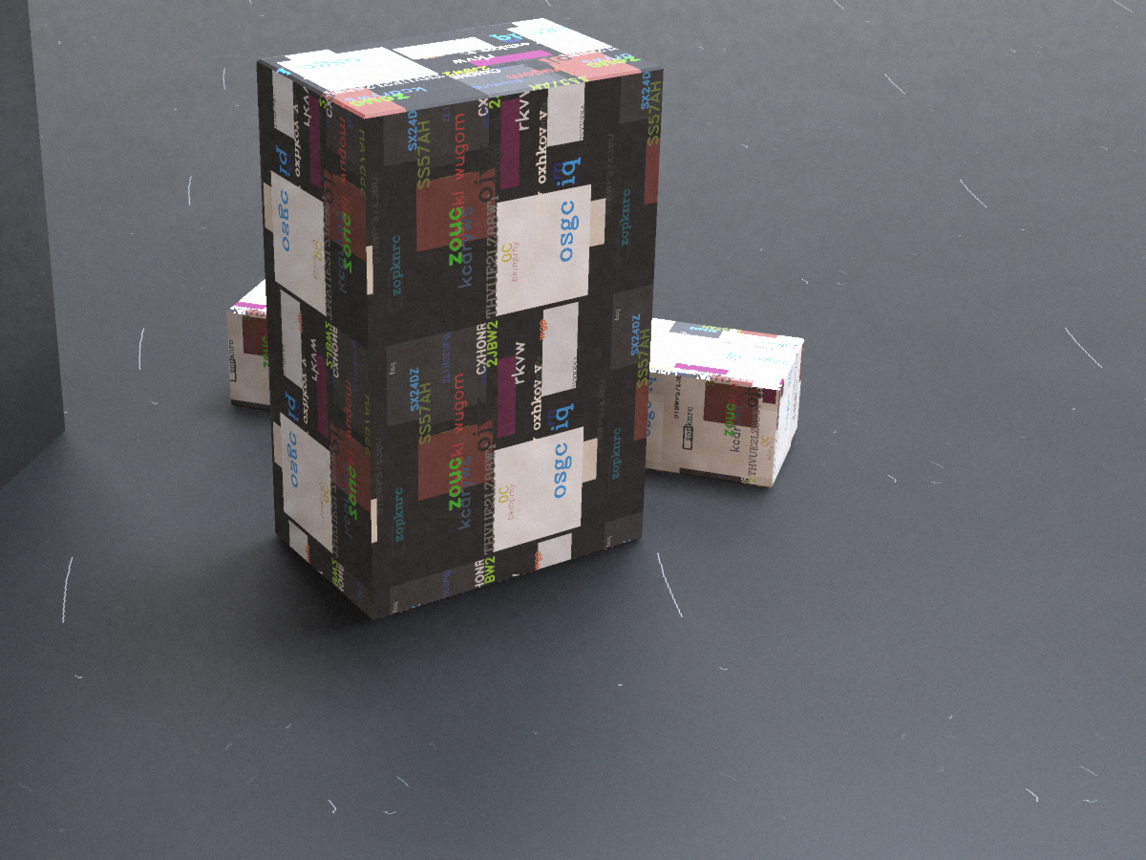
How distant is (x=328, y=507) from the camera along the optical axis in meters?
0.647

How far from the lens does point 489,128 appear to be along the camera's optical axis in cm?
59.5

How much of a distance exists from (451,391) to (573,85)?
0.097 m

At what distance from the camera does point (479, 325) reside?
619 mm

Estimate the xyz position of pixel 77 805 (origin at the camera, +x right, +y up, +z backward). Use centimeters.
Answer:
(-13.1, -9.9, -55.1)

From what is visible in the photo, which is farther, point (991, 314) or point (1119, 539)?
point (991, 314)

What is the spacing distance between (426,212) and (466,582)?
0.126 m

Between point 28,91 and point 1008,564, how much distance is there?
36.0 centimetres

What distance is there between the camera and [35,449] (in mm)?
733

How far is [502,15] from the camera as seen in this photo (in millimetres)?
1303

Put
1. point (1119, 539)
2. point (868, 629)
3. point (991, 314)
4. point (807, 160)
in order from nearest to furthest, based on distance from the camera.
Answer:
point (868, 629) → point (1119, 539) → point (991, 314) → point (807, 160)

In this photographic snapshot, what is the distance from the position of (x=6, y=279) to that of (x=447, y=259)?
0.179 m

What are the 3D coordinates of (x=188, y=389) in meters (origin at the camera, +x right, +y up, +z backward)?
(-0.145, 0.015, -0.789)

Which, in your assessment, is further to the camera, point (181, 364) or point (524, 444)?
point (181, 364)

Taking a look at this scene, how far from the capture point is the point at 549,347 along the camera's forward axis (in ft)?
2.092

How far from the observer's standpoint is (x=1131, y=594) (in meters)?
0.666

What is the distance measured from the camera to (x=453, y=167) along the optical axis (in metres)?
0.593
